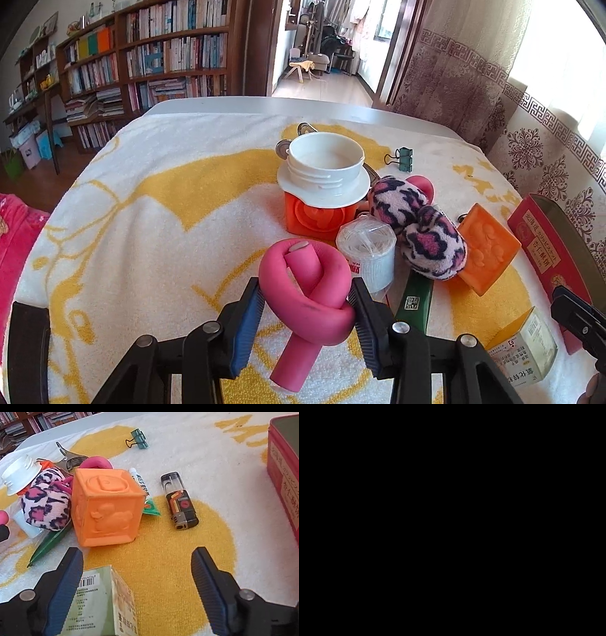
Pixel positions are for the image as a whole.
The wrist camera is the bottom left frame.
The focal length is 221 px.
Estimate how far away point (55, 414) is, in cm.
155.2
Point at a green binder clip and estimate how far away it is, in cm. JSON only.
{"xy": [139, 440], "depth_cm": 33.7}
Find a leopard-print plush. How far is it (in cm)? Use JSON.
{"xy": [45, 506], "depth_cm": 19.7}
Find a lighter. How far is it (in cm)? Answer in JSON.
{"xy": [178, 506], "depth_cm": 21.0}
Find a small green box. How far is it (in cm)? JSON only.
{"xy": [101, 609], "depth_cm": 11.3}
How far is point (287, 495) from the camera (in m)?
0.164
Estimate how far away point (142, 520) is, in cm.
22.5
